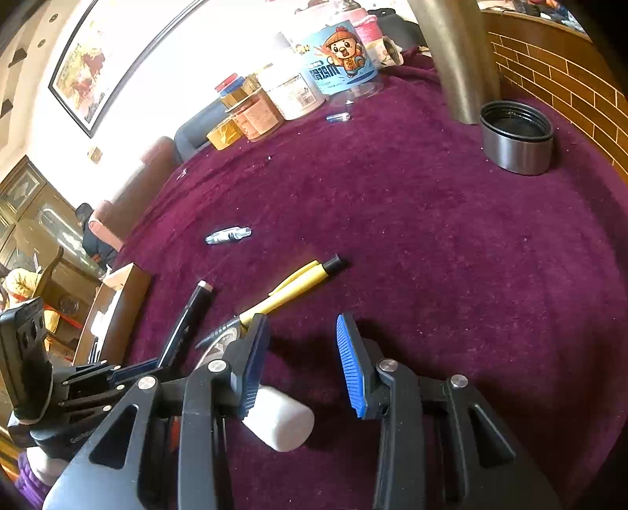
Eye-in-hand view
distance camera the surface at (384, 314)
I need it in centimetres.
I'd estimate 12.2 cm.
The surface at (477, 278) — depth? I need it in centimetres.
Roughly 10.2 cm from the viewpoint.
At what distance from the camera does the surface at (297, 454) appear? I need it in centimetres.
Depth: 9.6 cm.
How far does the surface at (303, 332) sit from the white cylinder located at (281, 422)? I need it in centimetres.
6.2 cm or so.
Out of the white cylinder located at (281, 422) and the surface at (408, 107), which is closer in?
Going with the white cylinder located at (281, 422).
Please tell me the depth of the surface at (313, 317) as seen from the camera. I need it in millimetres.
Looks like 144 mm.
